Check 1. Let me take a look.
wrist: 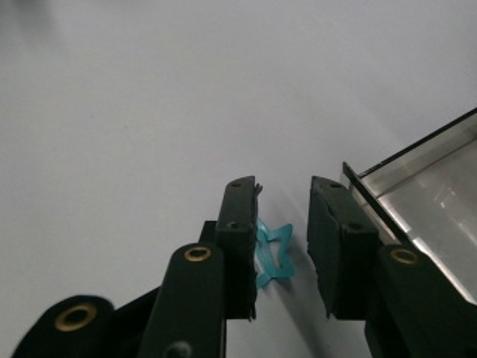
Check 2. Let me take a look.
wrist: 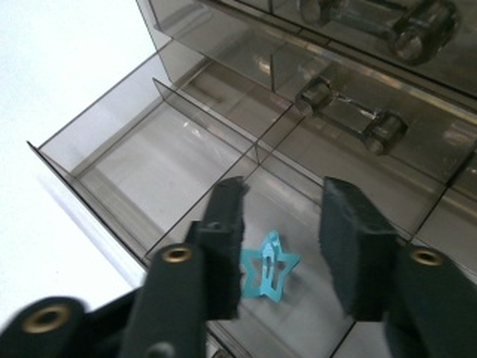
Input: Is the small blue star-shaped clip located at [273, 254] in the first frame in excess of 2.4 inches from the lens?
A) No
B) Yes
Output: B) Yes
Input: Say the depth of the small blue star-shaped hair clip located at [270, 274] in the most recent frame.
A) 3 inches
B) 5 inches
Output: B) 5 inches
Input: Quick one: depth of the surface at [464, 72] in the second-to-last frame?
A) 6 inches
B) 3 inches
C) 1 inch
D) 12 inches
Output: A) 6 inches
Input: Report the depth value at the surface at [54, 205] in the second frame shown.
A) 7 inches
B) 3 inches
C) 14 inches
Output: A) 7 inches
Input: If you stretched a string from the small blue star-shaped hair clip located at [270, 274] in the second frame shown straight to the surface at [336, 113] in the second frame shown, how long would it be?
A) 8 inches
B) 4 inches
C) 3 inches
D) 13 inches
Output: C) 3 inches
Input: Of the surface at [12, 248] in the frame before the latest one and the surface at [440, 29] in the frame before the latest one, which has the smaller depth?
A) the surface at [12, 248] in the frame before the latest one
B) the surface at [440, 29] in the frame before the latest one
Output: A) the surface at [12, 248] in the frame before the latest one
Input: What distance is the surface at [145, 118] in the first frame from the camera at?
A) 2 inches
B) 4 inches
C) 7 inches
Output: C) 7 inches
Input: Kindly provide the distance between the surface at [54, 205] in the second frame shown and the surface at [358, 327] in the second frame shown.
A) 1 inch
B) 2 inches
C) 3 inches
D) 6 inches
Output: D) 6 inches
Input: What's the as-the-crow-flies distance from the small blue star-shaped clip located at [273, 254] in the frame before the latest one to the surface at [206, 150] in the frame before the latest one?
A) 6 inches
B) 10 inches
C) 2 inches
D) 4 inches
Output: C) 2 inches
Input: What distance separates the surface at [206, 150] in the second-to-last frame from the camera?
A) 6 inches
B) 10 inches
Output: A) 6 inches
